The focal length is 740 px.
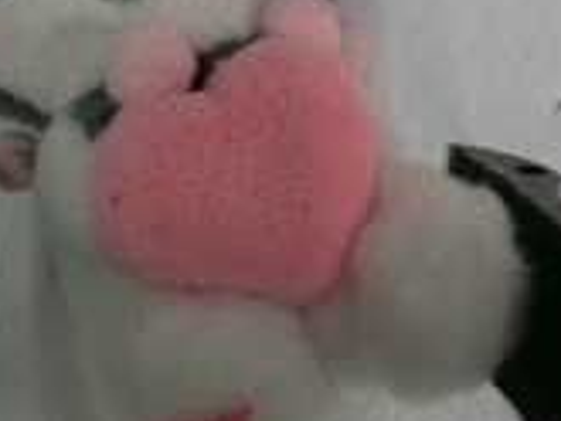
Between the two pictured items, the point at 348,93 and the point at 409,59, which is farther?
the point at 409,59

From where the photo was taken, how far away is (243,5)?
0.078 meters

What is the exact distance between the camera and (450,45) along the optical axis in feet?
0.427

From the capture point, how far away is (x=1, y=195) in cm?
11.9

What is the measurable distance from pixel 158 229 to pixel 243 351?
14 millimetres

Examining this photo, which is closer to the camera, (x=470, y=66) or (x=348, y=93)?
(x=348, y=93)

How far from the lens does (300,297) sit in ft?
0.241

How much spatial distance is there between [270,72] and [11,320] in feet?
0.231

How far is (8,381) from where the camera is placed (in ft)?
0.386

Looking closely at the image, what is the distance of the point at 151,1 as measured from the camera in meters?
0.075

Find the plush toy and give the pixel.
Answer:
(181, 103)

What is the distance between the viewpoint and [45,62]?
7.6 cm

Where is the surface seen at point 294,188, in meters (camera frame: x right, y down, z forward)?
(0.001, -0.002, 0.071)

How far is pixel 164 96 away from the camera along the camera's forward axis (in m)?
0.072

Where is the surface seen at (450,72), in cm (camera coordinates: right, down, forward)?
(2.7, -2.3, 13.0)

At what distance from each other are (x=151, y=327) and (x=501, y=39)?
0.087 m

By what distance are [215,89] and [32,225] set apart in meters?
0.060
